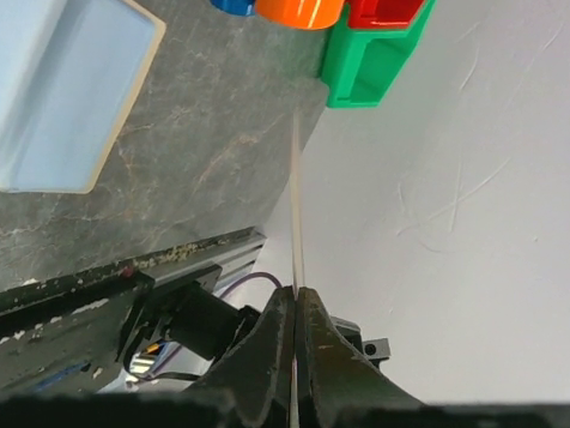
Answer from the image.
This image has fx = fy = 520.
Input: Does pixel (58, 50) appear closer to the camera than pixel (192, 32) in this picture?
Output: Yes
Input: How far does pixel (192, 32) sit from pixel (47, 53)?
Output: 5.1 in
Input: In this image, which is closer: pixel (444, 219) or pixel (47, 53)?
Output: Pixel (47, 53)
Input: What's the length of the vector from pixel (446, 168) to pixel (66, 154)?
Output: 24.4 in
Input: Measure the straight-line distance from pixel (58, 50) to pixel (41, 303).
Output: 7.3 in
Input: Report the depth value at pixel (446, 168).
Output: 30.3 in
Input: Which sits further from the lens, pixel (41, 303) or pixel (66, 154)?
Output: Pixel (41, 303)
